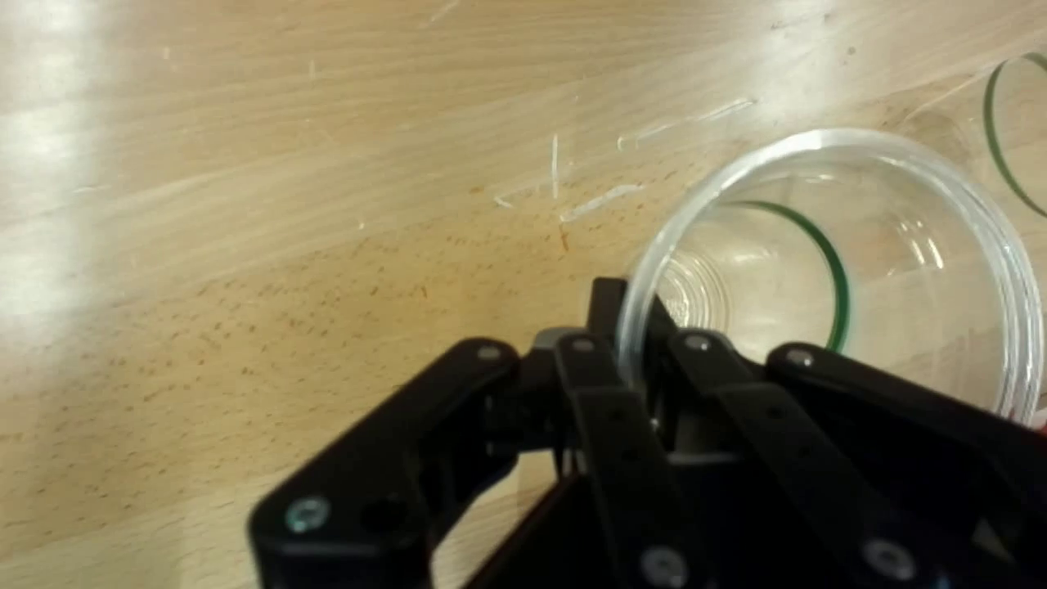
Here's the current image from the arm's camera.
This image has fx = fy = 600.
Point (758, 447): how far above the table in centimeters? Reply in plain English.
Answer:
Its height is 18.1 cm.
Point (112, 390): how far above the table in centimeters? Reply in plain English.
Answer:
It's 0.0 cm up.
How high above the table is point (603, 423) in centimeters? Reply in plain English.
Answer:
It's 17.0 cm up.
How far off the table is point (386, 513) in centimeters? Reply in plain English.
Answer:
It's 17.8 cm up.
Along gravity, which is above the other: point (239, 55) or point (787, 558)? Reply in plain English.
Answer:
It's point (787, 558).
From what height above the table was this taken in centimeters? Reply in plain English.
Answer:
The camera is at 26.5 cm.
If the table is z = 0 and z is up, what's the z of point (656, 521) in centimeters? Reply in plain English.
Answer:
It's 19.4 cm up.
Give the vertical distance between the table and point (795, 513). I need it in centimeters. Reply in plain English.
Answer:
Its height is 19.3 cm.
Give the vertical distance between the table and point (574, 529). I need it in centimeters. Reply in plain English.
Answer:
It's 18.5 cm up.
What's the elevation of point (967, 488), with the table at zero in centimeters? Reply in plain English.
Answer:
Its height is 17.8 cm.
